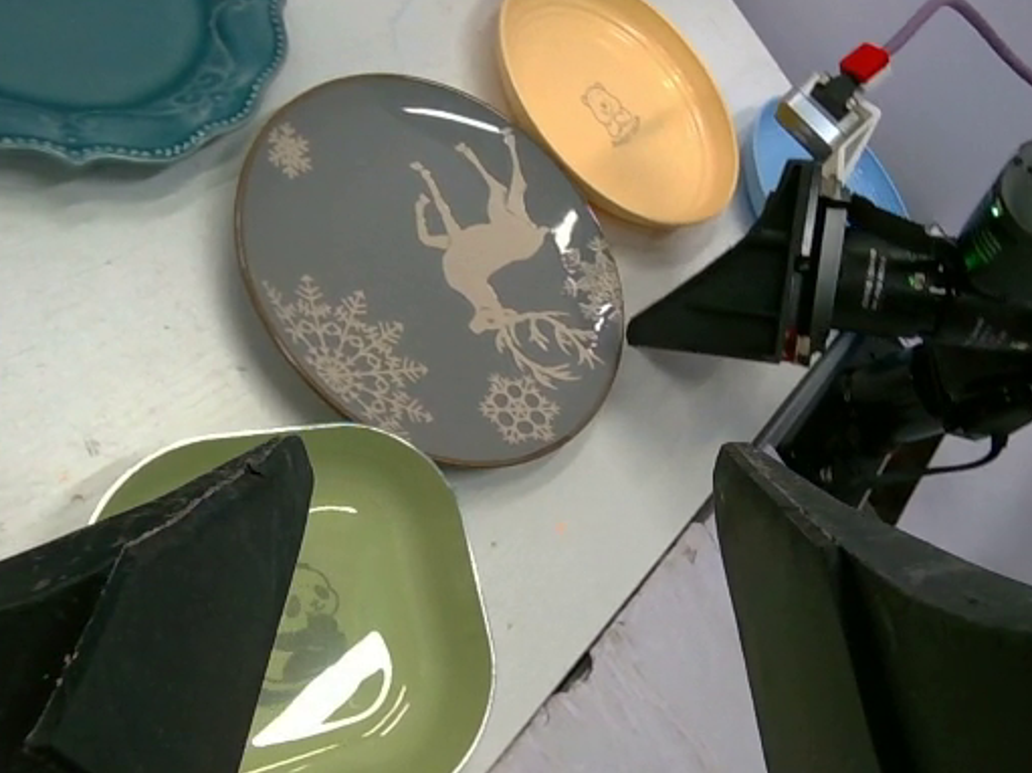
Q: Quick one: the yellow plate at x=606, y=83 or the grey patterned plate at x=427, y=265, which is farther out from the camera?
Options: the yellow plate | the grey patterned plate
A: the yellow plate
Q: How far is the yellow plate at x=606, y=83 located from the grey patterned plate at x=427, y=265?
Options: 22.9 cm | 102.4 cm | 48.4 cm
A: 22.9 cm
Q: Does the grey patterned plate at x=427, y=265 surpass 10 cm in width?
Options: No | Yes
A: Yes
